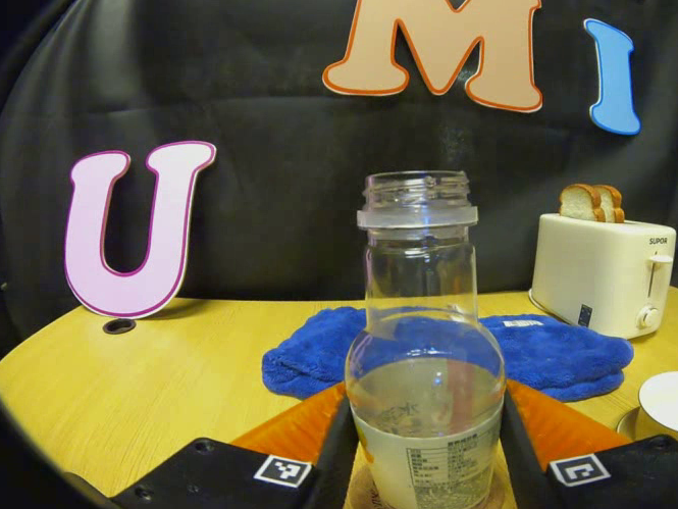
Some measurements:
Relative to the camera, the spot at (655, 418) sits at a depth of 96 mm.
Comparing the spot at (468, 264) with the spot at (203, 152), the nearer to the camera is the spot at (468, 264).
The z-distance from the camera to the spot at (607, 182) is 426 mm.
